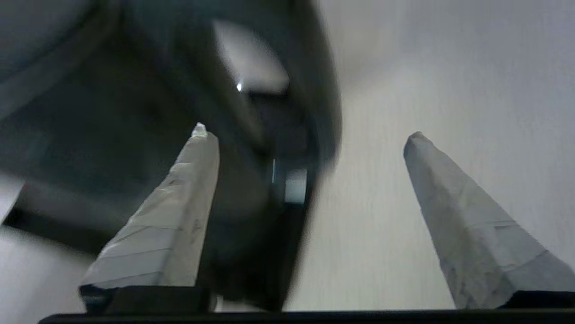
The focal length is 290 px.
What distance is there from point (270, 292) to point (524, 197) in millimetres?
227

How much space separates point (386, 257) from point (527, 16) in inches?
12.21

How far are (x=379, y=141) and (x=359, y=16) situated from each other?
0.616ft

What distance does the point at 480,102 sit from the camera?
288 millimetres

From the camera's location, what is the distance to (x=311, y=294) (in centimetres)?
24.8

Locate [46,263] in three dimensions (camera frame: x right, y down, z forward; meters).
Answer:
(-0.268, 0.110, 0.316)

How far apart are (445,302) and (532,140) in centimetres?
16.8

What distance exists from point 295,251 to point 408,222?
10.3cm

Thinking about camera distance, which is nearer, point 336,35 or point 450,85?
point 450,85

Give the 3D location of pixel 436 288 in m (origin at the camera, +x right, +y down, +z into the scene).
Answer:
(0.119, 0.100, 0.231)

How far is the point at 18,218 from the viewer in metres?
0.34

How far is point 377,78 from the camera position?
324 mm

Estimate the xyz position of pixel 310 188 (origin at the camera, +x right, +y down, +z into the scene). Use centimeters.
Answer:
(2.1, 2.4, 28.2)

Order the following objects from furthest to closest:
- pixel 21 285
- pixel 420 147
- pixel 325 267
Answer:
pixel 21 285
pixel 325 267
pixel 420 147

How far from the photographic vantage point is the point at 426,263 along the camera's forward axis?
240 millimetres

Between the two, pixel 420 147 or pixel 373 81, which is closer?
pixel 420 147

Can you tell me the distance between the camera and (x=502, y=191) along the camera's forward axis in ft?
0.82

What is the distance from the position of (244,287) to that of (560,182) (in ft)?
0.91

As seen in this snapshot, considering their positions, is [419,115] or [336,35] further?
[336,35]

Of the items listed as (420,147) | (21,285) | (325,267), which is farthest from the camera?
(21,285)

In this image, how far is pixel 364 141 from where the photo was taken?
0.30m

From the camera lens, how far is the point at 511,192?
0.814ft

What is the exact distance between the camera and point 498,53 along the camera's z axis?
30.6cm
